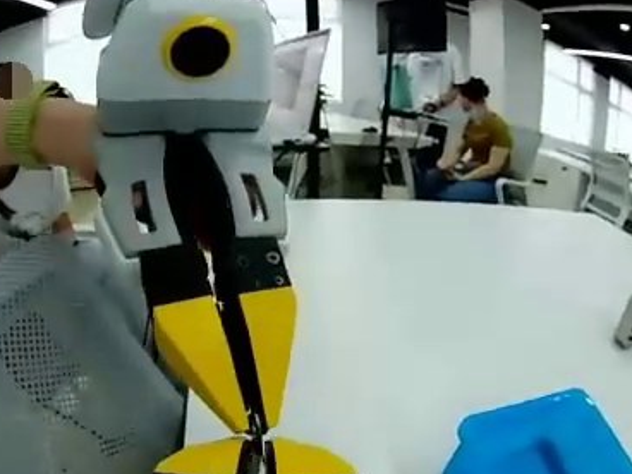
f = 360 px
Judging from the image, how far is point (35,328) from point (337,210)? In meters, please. 0.568m.
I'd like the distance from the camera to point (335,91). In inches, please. 153.0in.
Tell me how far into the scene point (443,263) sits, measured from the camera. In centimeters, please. 49.6cm.
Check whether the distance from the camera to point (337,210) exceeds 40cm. Yep.
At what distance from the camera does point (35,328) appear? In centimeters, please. 14.5cm.
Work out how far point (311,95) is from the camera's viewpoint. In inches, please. 27.1in.
